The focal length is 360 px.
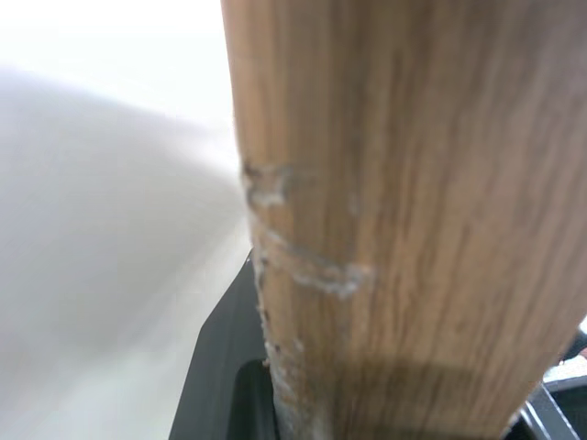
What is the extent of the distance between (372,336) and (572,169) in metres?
0.03

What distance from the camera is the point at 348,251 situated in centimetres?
4.5

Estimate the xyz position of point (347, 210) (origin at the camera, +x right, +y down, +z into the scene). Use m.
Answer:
(0.006, -0.001, 0.042)

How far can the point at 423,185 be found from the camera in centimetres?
3.9

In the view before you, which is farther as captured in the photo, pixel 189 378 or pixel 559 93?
pixel 189 378

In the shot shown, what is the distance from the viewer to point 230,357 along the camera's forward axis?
0.06 m

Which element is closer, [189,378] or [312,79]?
[312,79]

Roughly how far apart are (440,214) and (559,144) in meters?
0.01

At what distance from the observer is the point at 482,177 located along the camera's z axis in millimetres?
39

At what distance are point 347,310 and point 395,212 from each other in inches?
0.59

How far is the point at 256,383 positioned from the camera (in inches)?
2.36

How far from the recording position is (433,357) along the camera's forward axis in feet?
0.16

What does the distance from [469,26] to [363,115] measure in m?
0.01

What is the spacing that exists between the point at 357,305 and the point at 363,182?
0.02 metres

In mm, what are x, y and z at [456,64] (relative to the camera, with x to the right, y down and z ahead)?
(16, -16, 36)

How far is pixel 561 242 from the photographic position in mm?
41

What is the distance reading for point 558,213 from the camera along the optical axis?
0.04 m

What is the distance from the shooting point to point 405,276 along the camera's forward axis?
44mm

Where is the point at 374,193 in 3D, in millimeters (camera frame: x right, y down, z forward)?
(9, -3, 41)
